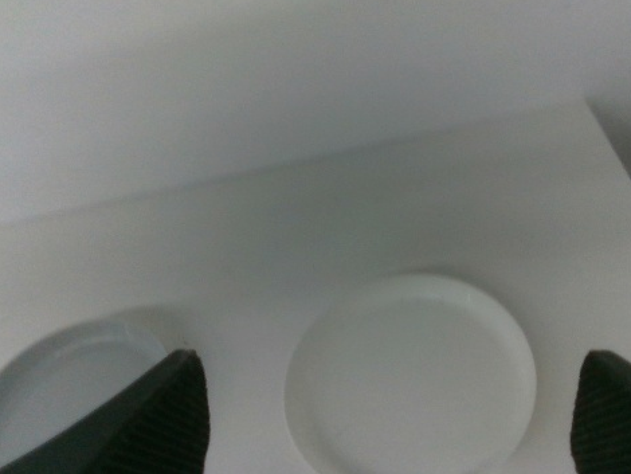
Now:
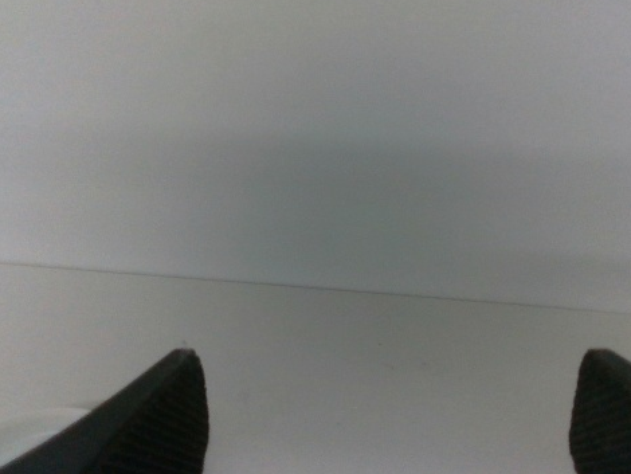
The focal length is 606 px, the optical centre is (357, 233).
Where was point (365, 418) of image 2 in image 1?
[341, 249]
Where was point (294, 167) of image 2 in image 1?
[206, 42]
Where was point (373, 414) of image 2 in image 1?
[347, 244]
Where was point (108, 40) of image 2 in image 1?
out of view
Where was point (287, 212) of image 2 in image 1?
[217, 91]
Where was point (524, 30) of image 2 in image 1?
out of view
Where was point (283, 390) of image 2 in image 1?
[263, 249]
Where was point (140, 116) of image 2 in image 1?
[43, 36]
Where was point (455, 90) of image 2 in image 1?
out of view
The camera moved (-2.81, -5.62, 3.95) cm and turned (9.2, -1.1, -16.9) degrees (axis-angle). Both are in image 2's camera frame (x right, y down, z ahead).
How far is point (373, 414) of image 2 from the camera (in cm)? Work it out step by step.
Match in image 1: (347, 244)
Lens distortion: small
Without the rotation = (347, 244) rotated by (-9.2, 1.1, 16.9) degrees = (341, 339)
Shift in y = 339 - 414 = -75 px
Pixels from centre = 339 - 233 = 106 px
Depth = (focal length × move down - pixels from centre × move ahead) / shift = (606 × (-5.62) - 106 × 3.95) / (-75) = (-3405.72 - 418.7) / (-75) = -3824.42 / (-75) = 51.0 cm
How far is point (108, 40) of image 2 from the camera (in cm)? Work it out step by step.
Match in image 1: out of view, so can't triangulate
Estimated depth ≈ 50.6 cm
